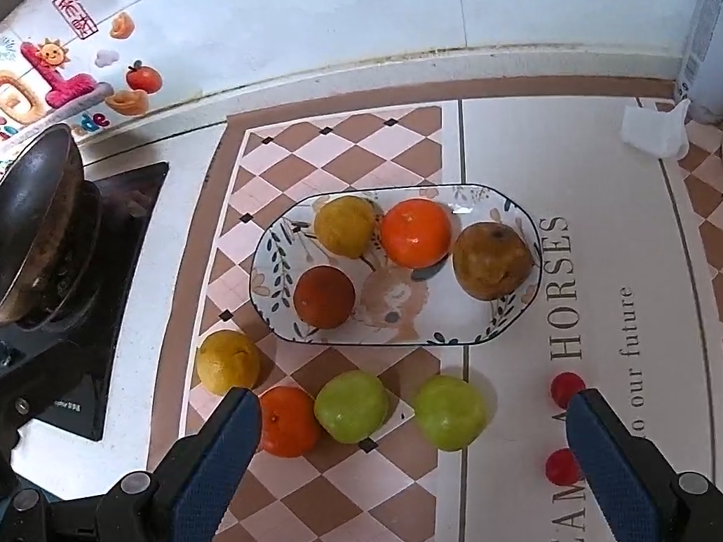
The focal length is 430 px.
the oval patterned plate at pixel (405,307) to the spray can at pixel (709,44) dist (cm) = 43.3
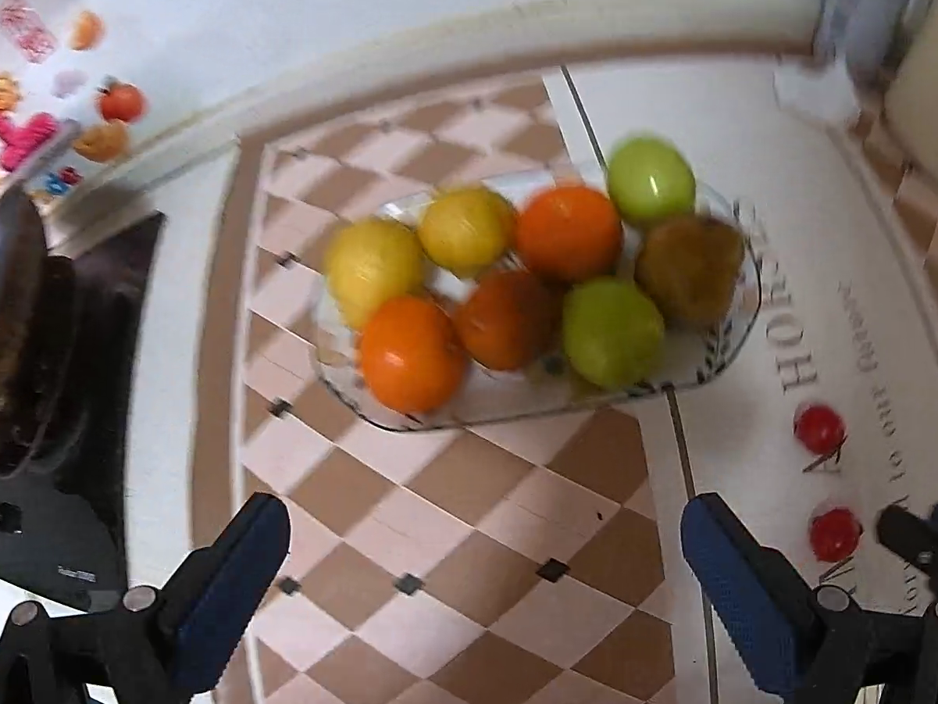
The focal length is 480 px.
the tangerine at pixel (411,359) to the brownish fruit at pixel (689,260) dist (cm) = 14.9
